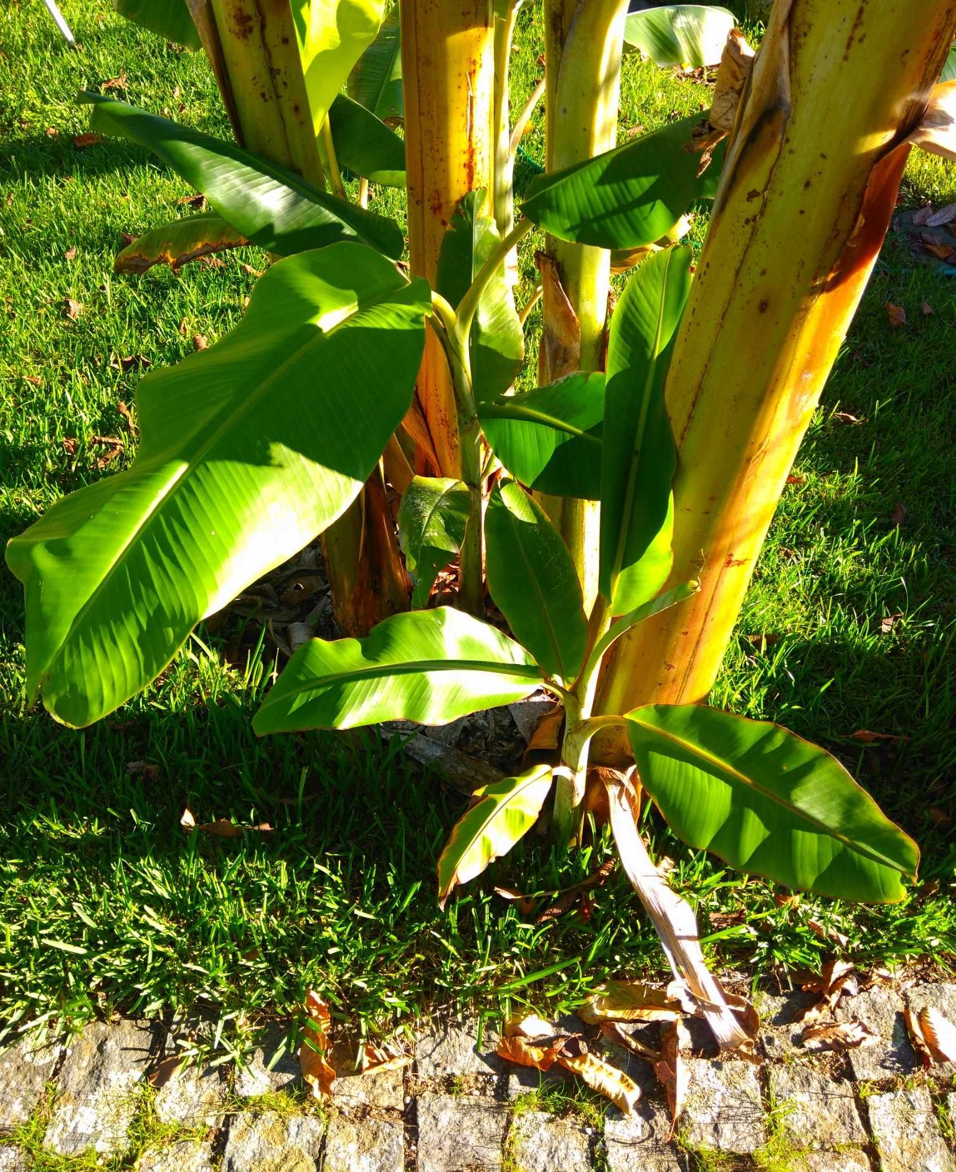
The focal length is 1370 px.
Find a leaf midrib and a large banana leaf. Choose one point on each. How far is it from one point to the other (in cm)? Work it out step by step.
Leaf midrib: pixel (764, 791), depth ≈ 121.3 cm
Large banana leaf: pixel (222, 476), depth ≈ 103.4 cm
Gap across the image ≈ 52.0 cm
Depth gap = 121.3 - 103.4 = 17.9 cm
Distance = sqrt(gap across the image^2 + depth gap^2) = sqrt(52.0^2 + 17.9^2) = 55.0 cm
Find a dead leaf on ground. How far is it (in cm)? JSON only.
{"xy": [674, 1069], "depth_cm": 135.1}
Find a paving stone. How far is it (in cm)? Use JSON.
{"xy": [99, 1089], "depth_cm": 134.5}
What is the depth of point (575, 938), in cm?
145.2
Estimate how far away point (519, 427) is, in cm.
129.0
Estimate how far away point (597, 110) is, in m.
1.268
